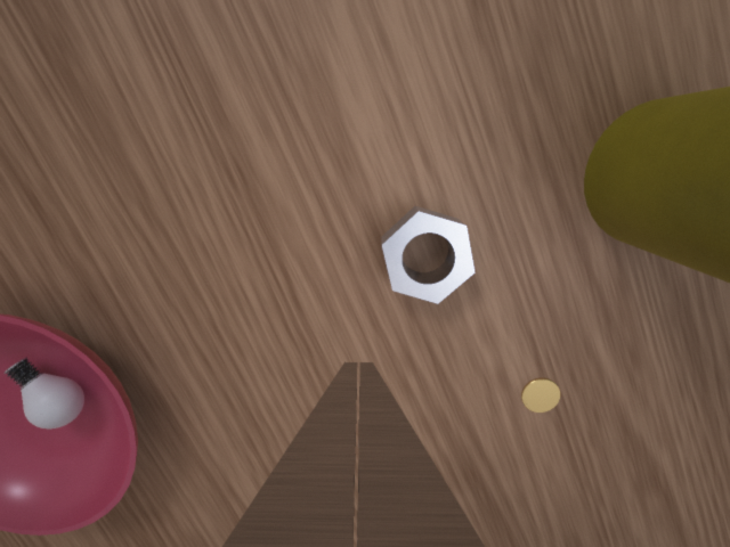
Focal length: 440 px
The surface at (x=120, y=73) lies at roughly 7.9 in from the camera.
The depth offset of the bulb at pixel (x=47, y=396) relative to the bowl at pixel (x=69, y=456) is -1.4 in.
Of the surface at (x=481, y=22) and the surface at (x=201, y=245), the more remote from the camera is the surface at (x=201, y=245).
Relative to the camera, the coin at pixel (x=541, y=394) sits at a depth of 9.3 in.
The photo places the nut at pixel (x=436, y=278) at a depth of 8.2 in.
